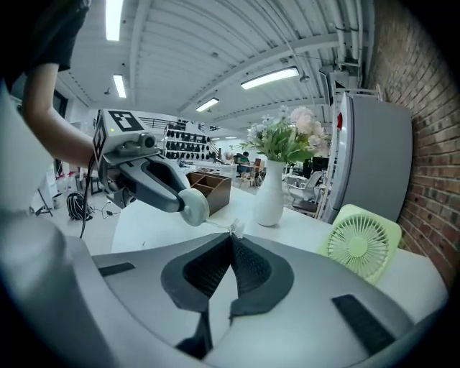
Q1. how long is the case
[A] 47 mm
[B] 24 mm
A1. A

